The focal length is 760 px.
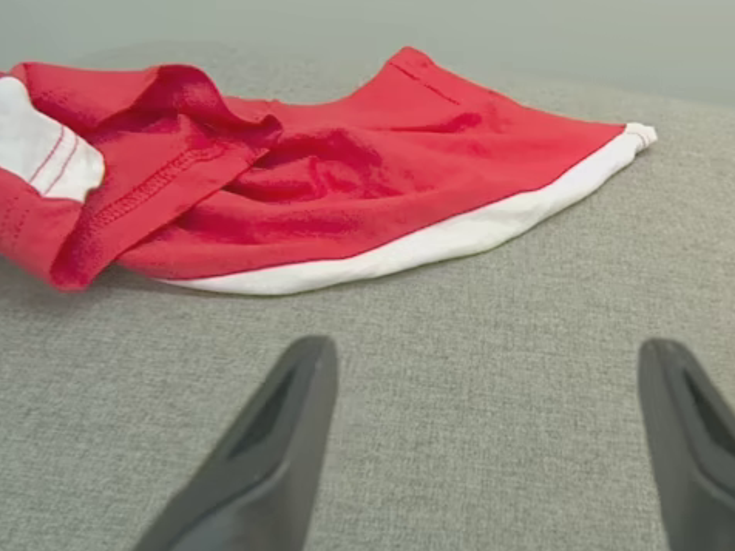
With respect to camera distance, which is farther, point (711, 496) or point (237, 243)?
point (237, 243)

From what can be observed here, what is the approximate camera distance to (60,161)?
0.875 feet

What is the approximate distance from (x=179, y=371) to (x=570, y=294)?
140 mm

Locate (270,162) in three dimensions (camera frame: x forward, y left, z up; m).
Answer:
(0.335, 0.040, 0.049)

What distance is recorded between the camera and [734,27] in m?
0.724

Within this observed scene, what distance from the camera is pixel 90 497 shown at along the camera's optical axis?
21.0cm

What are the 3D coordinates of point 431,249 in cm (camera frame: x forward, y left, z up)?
(28.3, -2.5, 1.0)

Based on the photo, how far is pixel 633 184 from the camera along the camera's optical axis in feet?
1.132

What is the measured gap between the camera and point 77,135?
29.5cm

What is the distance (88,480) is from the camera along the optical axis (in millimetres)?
213

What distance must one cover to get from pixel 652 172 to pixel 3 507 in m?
0.301

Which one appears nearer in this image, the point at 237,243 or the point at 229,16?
the point at 237,243

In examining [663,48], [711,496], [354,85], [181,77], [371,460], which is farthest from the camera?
[663,48]

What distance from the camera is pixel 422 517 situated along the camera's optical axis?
7.98 inches

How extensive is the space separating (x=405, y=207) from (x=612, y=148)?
129mm

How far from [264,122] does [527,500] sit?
0.641 ft

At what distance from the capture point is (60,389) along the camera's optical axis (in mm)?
239
